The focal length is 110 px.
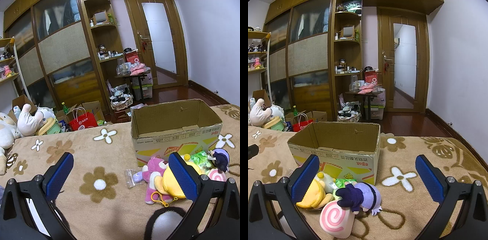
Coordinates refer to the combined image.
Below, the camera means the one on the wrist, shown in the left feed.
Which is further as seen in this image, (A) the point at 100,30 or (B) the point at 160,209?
(A) the point at 100,30

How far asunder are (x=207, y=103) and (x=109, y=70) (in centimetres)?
138.3

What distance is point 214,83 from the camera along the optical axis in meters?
1.108

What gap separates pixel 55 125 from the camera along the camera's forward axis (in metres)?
0.786

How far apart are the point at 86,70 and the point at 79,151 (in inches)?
43.44

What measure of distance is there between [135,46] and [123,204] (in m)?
1.831

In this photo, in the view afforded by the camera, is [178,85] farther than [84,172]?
Yes

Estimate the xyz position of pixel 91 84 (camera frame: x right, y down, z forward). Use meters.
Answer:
(-0.345, -0.426, 1.290)

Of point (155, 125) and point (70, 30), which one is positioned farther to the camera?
point (70, 30)

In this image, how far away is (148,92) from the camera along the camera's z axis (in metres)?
1.512

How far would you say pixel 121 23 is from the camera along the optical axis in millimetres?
1259

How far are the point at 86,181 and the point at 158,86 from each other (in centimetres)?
190.0

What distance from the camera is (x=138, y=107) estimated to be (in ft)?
4.010

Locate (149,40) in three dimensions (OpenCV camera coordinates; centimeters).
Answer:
(45.2, -122.9, 142.0)

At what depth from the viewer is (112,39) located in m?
1.160

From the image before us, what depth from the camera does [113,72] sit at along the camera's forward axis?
1351 mm

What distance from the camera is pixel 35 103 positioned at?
1.380 m

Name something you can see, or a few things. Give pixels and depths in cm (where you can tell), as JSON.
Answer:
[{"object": "small plastic bag", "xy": [132, 175], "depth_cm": 26.7}, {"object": "pink plush", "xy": [153, 171], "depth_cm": 22.6}, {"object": "black-and-white furry plush", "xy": [167, 223]}, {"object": "purple-haired doll", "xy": [219, 159]}, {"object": "green packet", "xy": [201, 159], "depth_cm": 21.5}, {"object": "yellow plush", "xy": [167, 183], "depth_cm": 17.3}]
